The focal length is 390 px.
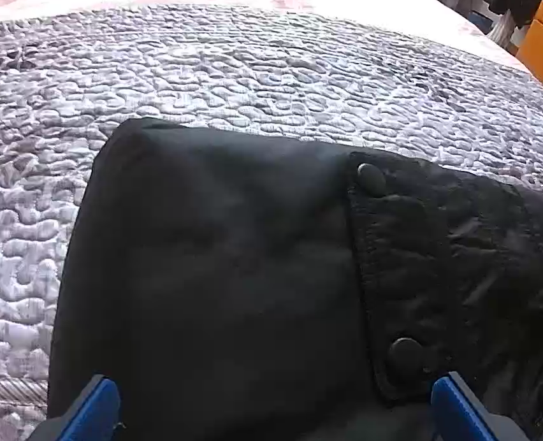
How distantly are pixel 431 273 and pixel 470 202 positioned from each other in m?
0.06

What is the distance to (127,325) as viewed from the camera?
13.3 cm

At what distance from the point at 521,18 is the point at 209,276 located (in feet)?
9.20

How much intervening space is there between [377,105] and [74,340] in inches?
15.76

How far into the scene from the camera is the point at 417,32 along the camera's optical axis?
2.343 ft

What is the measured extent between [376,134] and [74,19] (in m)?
0.51

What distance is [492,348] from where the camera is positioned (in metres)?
0.16

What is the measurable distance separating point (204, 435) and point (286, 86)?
1.252 ft

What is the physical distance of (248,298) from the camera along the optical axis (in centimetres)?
14.4

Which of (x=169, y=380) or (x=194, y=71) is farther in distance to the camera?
(x=194, y=71)

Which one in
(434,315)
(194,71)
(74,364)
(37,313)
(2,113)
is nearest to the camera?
(74,364)

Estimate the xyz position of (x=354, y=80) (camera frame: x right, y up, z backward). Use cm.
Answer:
(10.3, 17.8, -46.6)

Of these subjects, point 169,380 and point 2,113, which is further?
point 2,113

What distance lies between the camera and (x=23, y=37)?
0.46 meters

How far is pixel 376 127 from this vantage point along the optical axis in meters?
0.39

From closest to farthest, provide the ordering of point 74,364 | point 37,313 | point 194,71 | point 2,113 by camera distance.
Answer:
point 74,364 → point 37,313 → point 2,113 → point 194,71

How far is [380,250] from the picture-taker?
0.16 meters

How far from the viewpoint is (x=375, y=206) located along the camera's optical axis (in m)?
0.17

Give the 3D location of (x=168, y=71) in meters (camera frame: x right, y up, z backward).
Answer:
(-0.116, 0.172, -0.414)

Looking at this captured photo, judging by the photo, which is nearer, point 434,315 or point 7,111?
point 434,315

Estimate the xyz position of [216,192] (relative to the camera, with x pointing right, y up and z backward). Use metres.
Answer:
(-0.023, 0.012, -0.166)

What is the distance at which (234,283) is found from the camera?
0.15 metres

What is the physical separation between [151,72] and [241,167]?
0.30 m
